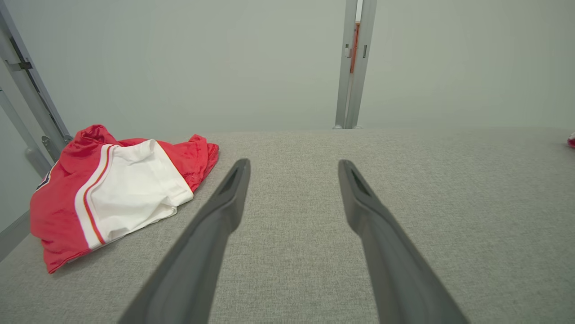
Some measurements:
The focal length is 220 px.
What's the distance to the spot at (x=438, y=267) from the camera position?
around 7.8 inches
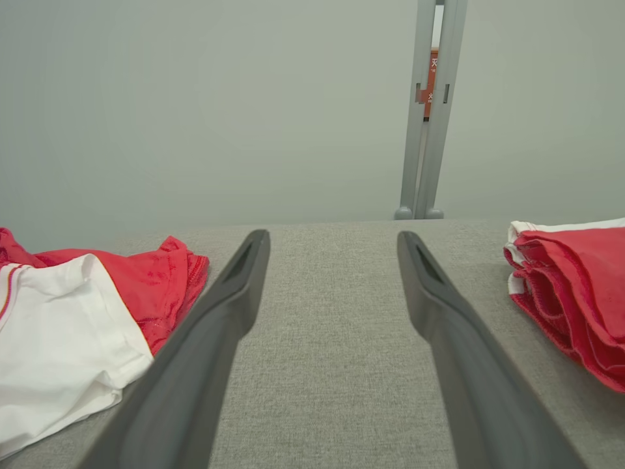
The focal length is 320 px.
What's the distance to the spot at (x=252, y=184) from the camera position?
around 27.3 inches
